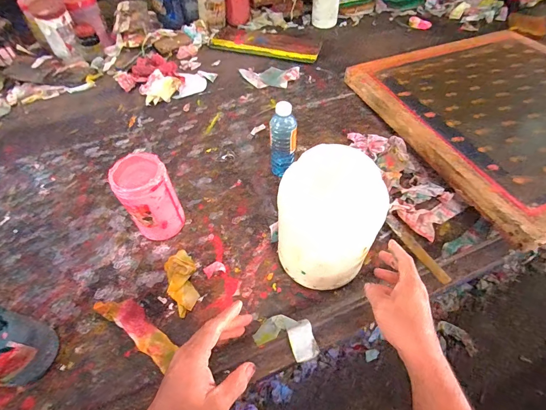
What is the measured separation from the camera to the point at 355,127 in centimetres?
83.9

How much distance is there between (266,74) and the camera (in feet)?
3.18

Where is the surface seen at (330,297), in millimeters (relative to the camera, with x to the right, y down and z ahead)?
(109, 174, 588)

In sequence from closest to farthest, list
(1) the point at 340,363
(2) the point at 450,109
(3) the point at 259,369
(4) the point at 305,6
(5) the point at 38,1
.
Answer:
1. (3) the point at 259,369
2. (2) the point at 450,109
3. (5) the point at 38,1
4. (4) the point at 305,6
5. (1) the point at 340,363

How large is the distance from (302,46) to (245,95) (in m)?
0.32

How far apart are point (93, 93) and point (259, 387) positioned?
4.073ft

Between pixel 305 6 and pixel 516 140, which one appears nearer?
pixel 516 140

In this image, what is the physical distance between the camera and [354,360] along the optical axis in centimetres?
134.2

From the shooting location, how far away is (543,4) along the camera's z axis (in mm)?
1178

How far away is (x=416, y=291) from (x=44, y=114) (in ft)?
3.36

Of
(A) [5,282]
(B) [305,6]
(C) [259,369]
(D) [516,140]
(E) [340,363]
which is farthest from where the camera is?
(E) [340,363]

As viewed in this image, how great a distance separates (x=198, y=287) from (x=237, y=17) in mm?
988

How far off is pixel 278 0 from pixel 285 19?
0.07 metres

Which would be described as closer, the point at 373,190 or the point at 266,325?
the point at 373,190

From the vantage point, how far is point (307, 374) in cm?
132.5

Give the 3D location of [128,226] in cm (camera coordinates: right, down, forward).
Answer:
(-31.0, 4.5, 66.6)

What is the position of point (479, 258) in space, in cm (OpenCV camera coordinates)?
(41.0, 10.6, 61.8)

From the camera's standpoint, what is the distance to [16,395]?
0.49 metres

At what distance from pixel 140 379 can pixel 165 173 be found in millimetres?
343

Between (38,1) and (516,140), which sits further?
(38,1)

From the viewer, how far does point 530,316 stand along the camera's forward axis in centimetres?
141.1

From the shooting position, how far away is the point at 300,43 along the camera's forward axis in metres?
1.07

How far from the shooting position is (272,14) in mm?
1138
